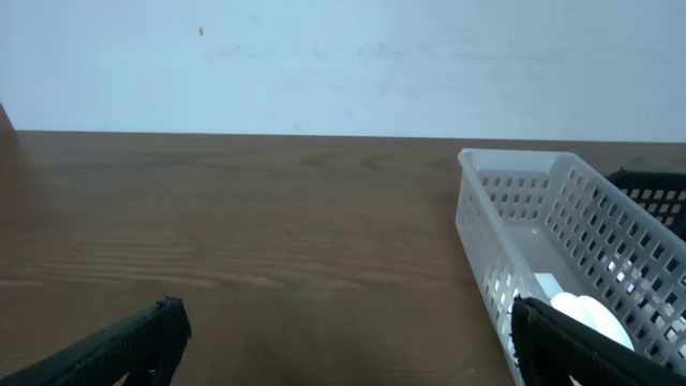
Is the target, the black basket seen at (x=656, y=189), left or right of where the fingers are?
right
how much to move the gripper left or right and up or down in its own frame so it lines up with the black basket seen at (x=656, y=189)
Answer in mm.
right by 314, then down by 77
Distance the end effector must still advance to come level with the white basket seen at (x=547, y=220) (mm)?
273
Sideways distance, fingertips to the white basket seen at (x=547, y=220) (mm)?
right by 232
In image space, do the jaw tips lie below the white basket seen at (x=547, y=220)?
yes
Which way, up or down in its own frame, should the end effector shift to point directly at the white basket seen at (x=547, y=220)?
down
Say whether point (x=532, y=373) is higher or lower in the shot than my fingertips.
lower
